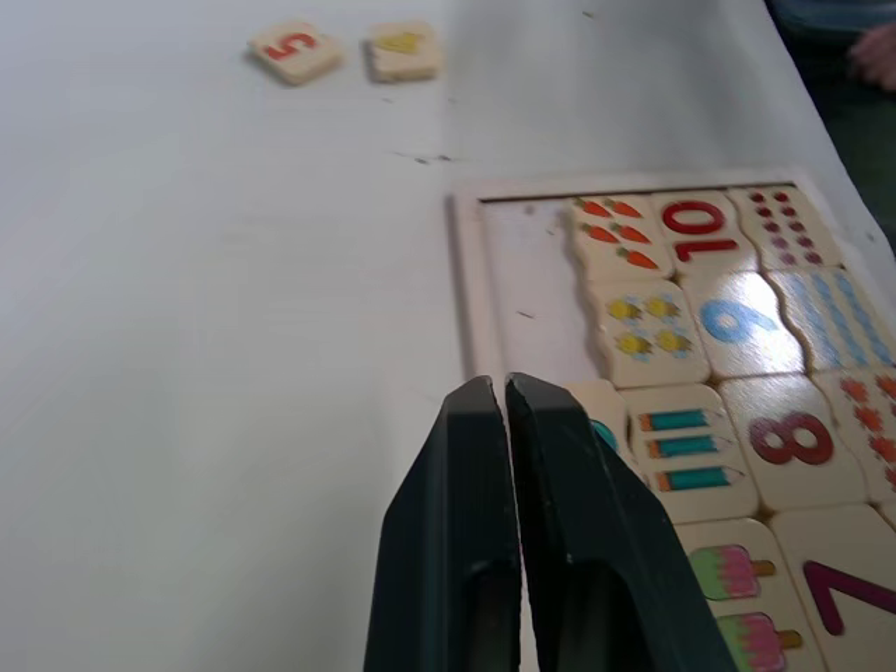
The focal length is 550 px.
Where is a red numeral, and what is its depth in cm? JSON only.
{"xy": [763, 427], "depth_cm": 14.2}
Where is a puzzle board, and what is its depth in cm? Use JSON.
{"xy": [704, 308], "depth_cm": 16.2}
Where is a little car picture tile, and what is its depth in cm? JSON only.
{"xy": [648, 336], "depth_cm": 15.6}
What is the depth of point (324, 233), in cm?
18.3
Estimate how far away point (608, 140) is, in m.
0.210
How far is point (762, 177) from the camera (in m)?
0.196
